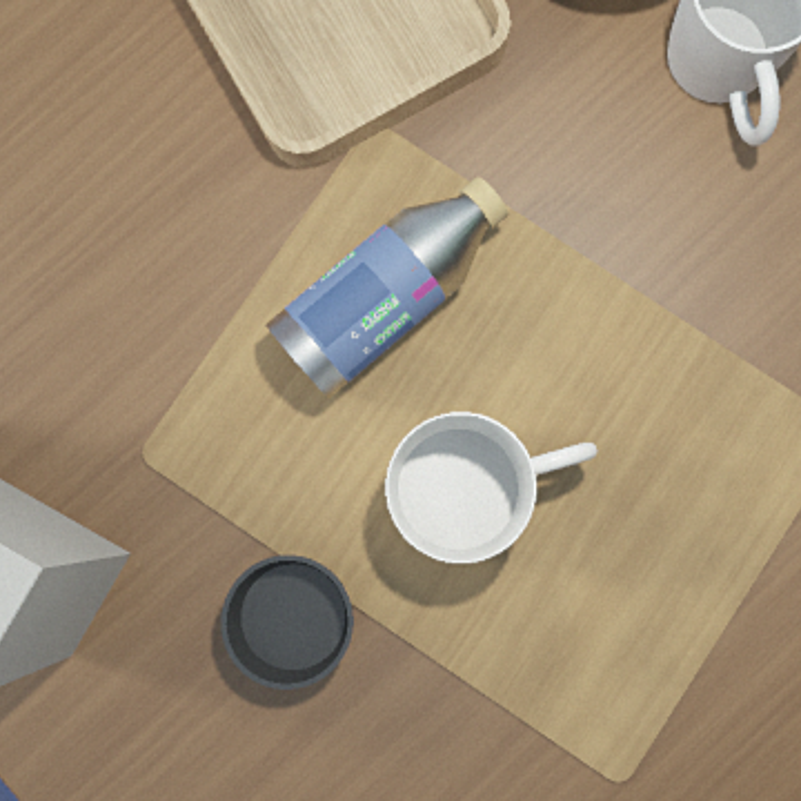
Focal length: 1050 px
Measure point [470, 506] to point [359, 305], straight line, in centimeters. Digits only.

14.0

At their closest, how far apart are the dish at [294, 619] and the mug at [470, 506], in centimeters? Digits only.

4.8

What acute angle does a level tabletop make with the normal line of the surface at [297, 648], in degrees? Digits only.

90

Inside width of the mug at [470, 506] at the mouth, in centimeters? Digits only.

8.0

